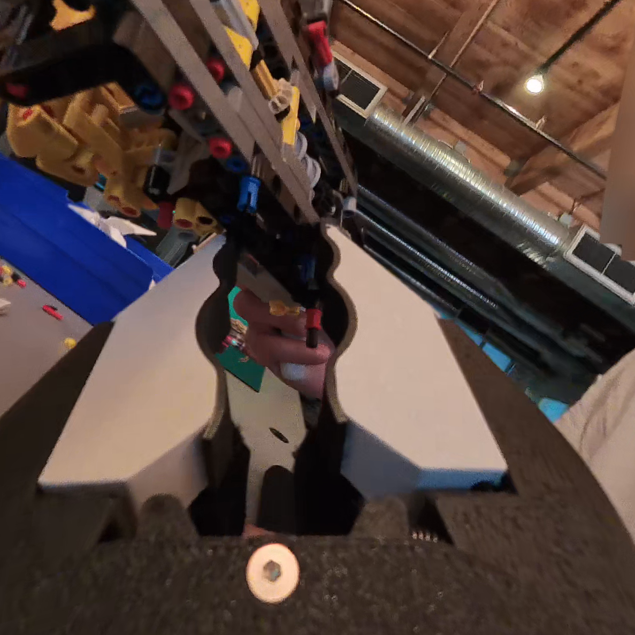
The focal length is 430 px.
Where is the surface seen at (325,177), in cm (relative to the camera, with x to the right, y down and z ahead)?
(0.2, -5.5, 16.3)

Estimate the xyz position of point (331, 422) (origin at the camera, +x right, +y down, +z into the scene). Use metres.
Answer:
(0.002, 0.018, 0.079)

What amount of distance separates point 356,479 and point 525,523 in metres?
0.03

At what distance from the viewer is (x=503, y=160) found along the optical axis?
4384mm

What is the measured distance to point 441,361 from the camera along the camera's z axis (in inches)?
3.43

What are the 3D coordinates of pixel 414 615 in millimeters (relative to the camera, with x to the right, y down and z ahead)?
(10, 31, 51)

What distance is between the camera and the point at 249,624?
0.05 m

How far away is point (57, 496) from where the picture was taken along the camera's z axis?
0.202 ft

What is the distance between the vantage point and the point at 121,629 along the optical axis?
0.156 feet

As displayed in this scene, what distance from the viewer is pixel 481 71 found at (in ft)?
11.57

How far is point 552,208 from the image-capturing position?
447.0 centimetres

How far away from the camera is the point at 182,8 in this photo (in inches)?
2.76

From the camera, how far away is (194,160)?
98mm

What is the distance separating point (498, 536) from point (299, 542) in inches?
1.05

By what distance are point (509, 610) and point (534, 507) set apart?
0.057ft
